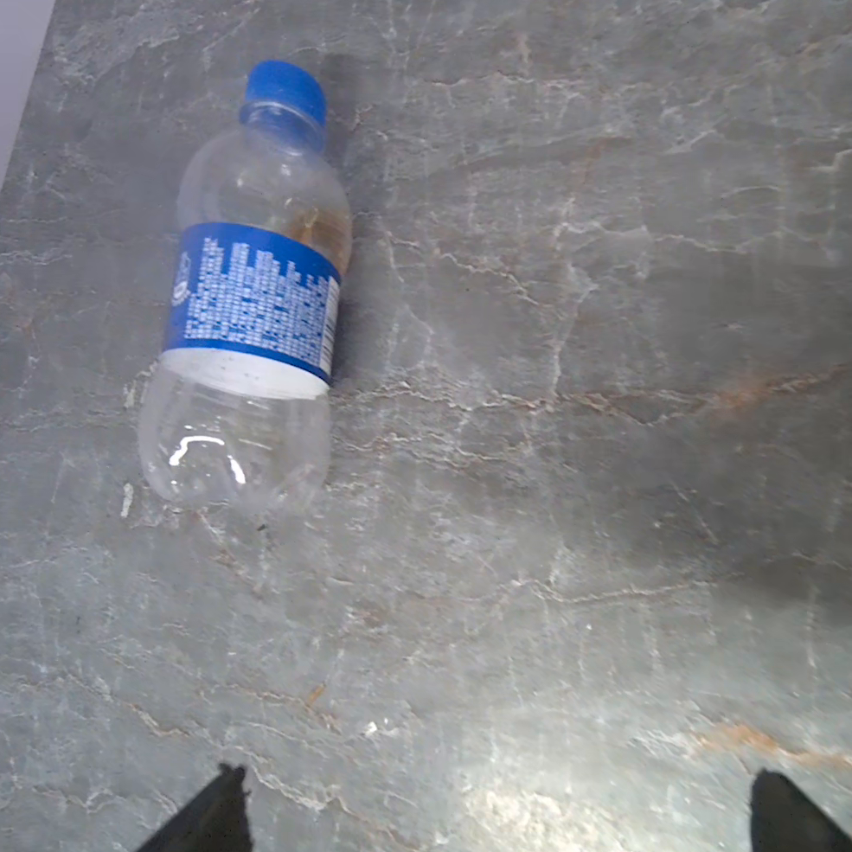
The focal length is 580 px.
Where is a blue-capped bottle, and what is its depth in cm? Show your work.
Pixel: (232, 426)
Edges: (223, 503), (294, 66)
Span in the image = sqrt((294 - 223)^2 + (503 - 66)^2) = 443 px
True span: about 15.7 cm
Depth = focal length * true span / span in the image = 580 * 15.7 / 443 = 20.6 cm
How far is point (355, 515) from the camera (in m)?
0.233
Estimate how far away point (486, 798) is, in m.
0.204
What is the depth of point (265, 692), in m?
0.241
